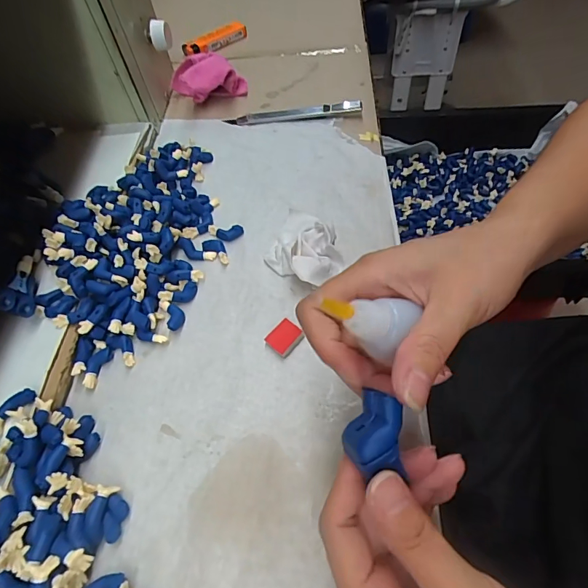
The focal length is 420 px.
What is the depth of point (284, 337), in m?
0.280
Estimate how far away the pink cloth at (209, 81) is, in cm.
43.7
